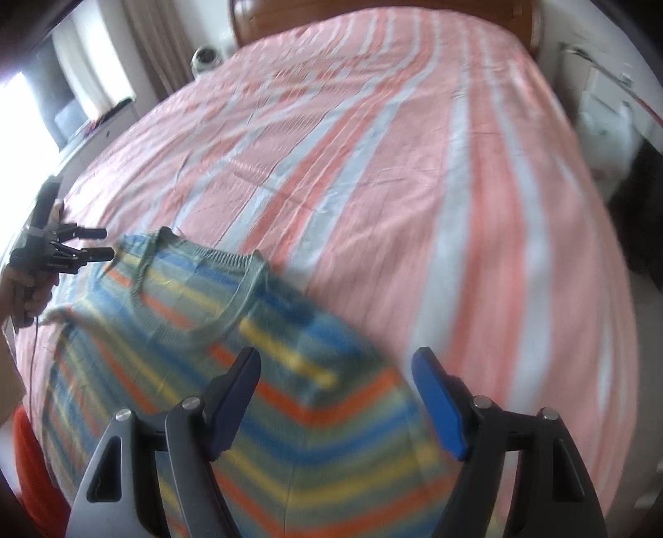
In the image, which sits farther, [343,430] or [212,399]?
[343,430]

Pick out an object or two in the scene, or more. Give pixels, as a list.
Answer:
- wooden headboard (257, 25)

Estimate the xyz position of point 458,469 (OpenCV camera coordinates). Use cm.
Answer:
(8.0, 11.7, 11.7)

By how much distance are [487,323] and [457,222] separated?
9.2 centimetres

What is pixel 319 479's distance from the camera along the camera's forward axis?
12.9cm

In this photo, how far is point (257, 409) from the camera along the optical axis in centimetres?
15.5

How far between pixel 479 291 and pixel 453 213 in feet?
0.26

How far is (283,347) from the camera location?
17.5cm

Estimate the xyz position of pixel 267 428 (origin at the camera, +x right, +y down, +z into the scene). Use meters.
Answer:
(-0.044, 0.096, 0.148)

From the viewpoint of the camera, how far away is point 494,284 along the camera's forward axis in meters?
0.17

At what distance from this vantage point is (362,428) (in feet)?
0.47

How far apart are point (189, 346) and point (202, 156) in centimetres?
33.9

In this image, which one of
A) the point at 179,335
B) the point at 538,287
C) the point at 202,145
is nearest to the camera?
the point at 538,287

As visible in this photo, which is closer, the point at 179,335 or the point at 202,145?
the point at 179,335

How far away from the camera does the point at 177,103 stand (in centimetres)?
65.7

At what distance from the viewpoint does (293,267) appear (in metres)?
0.21

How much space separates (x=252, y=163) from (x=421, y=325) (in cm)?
29.4

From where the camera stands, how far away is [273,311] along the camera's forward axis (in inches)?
7.45
